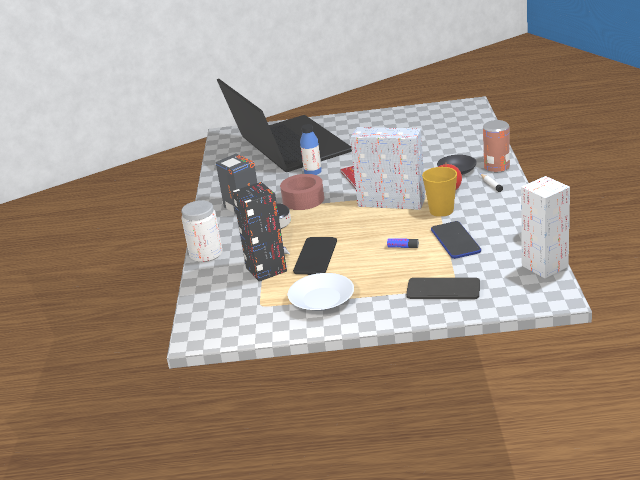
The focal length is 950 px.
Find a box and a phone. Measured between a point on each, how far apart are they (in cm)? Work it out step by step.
Box: at (388, 167), depth ≈ 230.1 cm
Phone: at (443, 288), depth ≈ 201.0 cm
Offset across the image ≈ 29.3 cm
Depth offset = 230.1 - 201.0 = 29.1 cm
Straight-line distance = √(offset across the image² + depth offset²) = √(29.3² + 29.1²) = 41.3 cm
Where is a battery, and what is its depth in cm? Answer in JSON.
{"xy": [402, 243], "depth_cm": 217.5}
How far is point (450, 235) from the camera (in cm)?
219.6
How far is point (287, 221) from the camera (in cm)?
233.1
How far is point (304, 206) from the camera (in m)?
2.40
